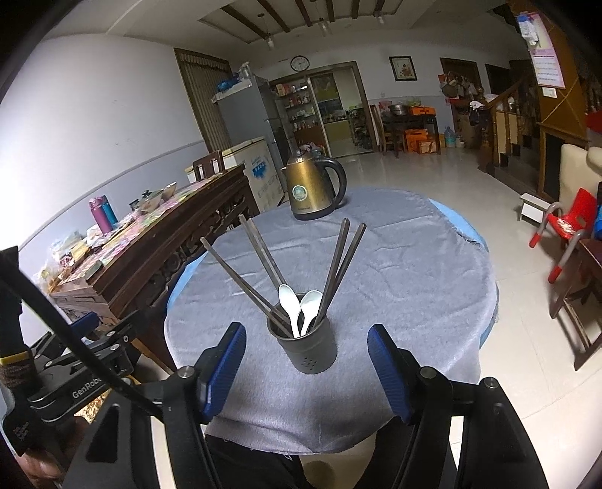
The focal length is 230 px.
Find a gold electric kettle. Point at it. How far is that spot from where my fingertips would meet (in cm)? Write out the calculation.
Where the fingertips would meet: at (307, 328), depth ≈ 12.9 cm
Gold electric kettle: at (312, 197), depth ≈ 72.4 cm
Forward = object depth − fingertip depth = 72.4 − 12.9 = 59.5 cm
Right of the fingertips ≈ 2.2 cm
Down from the fingertips ≈ -25.4 cm
Straight-line distance = √(forward² + right² + down²) = √(59.5² + 2.2² + (-25.4)²) = 64.7 cm
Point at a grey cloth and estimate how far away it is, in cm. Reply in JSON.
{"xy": [414, 277], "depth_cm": 42.3}
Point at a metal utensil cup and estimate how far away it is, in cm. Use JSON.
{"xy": [312, 354], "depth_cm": 29.1}
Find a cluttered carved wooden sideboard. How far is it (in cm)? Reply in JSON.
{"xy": [141, 269], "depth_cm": 53.3}
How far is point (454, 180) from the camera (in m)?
2.214
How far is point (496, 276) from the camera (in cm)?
101.8
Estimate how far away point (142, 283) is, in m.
0.532
